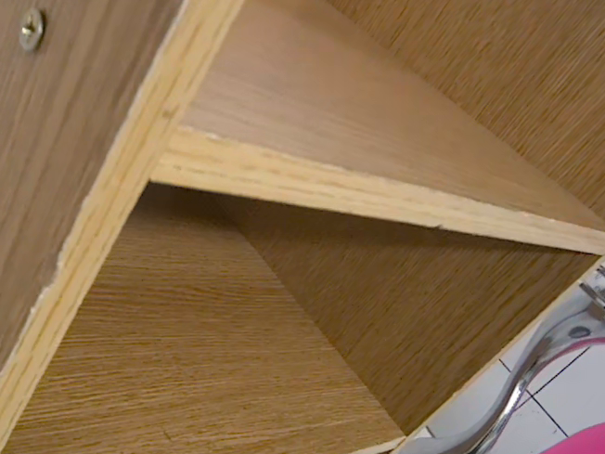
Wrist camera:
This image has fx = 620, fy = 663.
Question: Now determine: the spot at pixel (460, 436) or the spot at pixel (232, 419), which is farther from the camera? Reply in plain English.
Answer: The spot at pixel (460, 436), I'd say.

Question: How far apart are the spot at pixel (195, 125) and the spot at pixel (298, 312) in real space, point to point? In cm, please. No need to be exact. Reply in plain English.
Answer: My estimate is 34 cm.

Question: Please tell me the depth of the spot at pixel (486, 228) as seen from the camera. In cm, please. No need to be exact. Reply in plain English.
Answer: 24 cm, roughly.

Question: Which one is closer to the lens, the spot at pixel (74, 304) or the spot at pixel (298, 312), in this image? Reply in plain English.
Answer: Closer: the spot at pixel (74, 304)

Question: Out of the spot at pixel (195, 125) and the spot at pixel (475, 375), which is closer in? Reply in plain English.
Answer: The spot at pixel (195, 125) is nearer.

